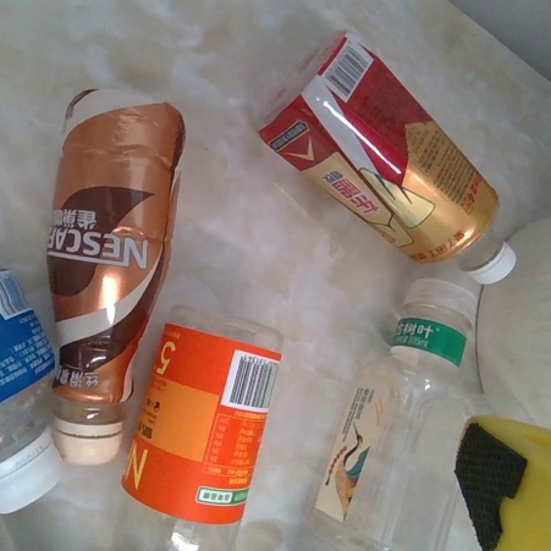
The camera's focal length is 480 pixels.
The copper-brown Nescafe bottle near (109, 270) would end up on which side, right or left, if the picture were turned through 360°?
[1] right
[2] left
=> 2
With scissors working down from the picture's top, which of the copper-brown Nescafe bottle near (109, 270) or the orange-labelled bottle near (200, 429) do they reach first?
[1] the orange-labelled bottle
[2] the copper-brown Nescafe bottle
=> 2
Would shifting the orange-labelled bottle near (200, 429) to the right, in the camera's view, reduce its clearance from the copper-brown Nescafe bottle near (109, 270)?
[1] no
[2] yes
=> 1
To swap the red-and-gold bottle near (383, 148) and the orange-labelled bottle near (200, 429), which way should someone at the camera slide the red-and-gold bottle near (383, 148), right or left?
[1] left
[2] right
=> 1
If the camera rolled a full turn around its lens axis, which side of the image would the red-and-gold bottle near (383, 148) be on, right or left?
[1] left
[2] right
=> 2
